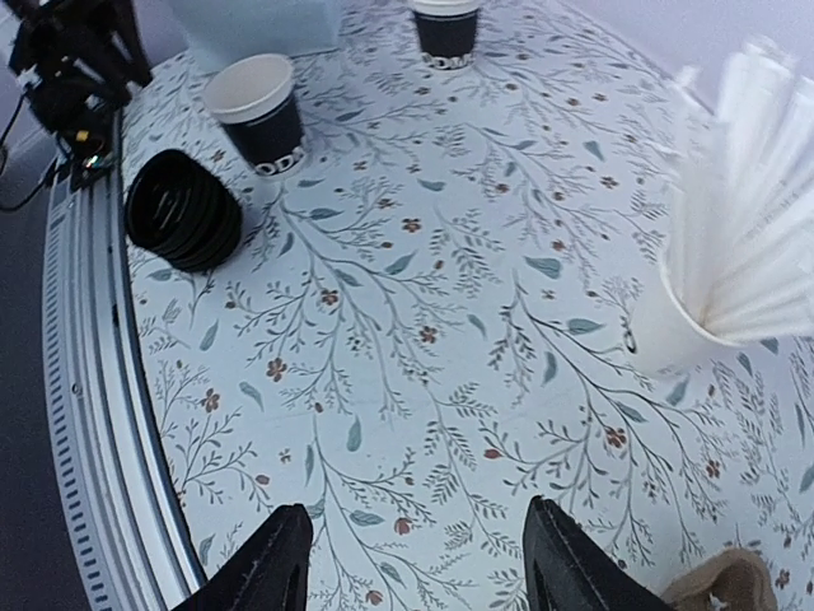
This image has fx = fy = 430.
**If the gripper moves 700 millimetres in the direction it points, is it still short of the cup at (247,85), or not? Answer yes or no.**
No

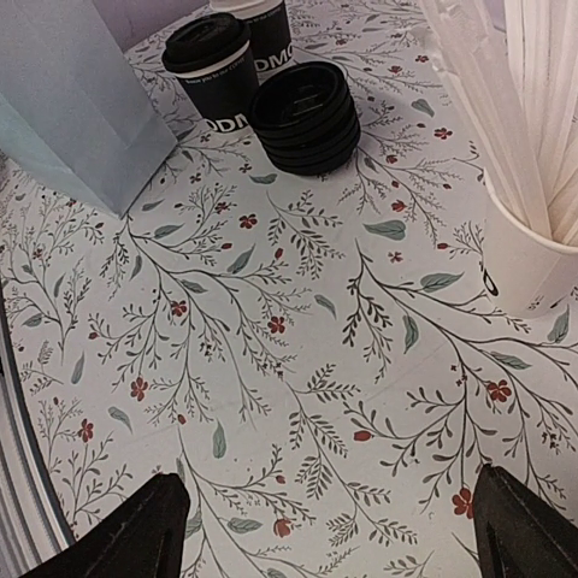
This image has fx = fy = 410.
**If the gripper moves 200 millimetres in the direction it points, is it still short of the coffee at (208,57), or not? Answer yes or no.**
Yes

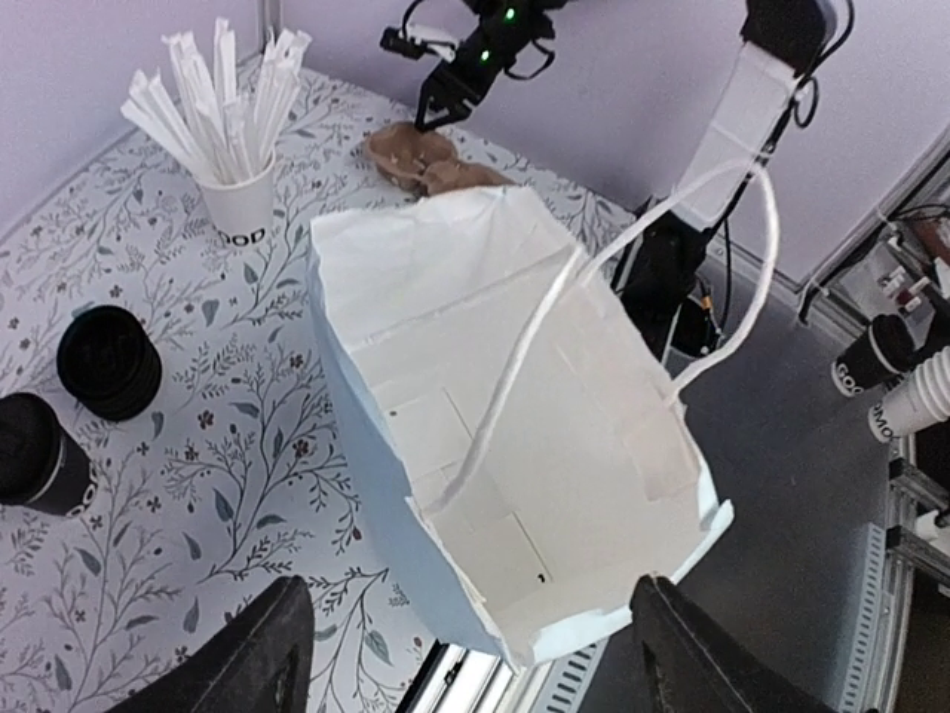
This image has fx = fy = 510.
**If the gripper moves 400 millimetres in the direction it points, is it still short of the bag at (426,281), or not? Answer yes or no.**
No

